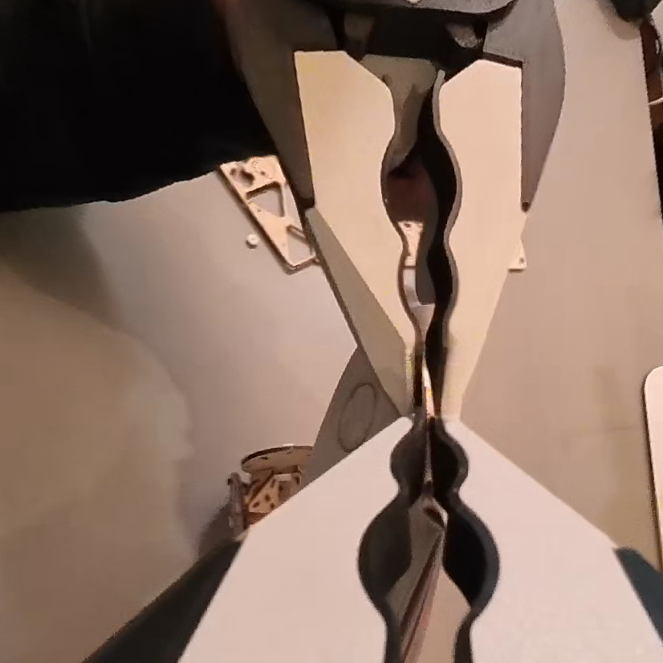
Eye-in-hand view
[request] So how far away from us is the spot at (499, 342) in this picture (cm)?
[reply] 52.4 cm
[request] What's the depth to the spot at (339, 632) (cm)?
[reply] 7.5 cm
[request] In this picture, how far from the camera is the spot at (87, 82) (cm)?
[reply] 33.9 cm
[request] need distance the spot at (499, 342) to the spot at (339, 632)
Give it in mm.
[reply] 471 mm
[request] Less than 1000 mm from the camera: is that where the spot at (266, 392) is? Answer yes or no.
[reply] yes
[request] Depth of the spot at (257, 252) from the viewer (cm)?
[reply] 50.4 cm
